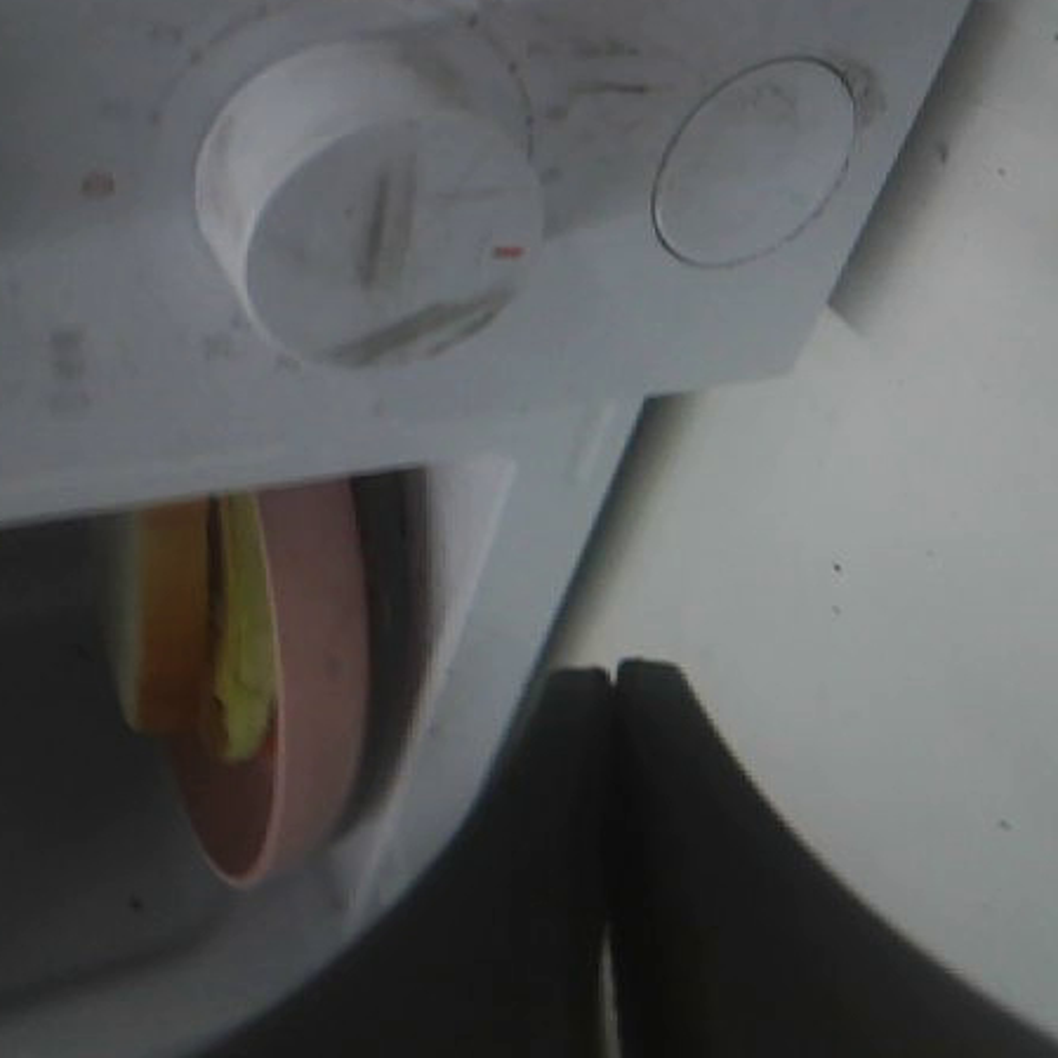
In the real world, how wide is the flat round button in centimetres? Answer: 3.5 centimetres.
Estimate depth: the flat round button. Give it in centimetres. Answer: 17.6 centimetres.
